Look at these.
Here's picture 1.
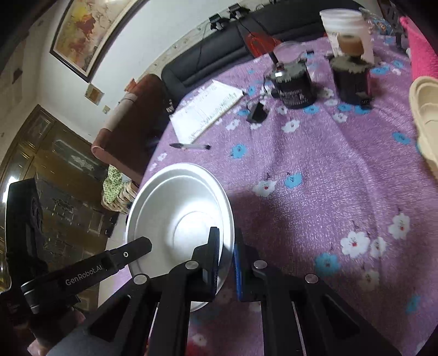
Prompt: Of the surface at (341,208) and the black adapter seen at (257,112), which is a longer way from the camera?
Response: The black adapter seen at (257,112)

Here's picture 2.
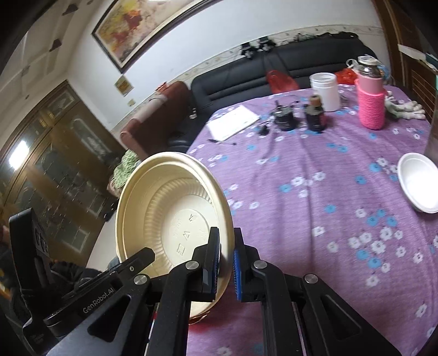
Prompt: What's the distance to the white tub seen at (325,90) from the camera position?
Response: 13.8 inches

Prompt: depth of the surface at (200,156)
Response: 22.0 inches

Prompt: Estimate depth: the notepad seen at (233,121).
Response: 23.7 inches

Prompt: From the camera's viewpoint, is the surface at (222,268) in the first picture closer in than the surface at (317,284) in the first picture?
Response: Nope

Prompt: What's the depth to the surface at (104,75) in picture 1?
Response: 50.1 inches

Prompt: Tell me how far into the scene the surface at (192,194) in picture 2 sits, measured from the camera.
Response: 6.6 inches

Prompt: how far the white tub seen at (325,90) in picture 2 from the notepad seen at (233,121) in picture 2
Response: 14.0 inches

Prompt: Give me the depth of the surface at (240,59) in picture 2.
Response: 48.1 inches

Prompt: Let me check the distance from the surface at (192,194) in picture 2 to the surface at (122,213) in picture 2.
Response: 3.4 inches

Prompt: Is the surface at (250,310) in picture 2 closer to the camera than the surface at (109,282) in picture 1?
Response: Yep

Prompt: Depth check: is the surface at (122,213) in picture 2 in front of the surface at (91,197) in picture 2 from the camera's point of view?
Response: Yep

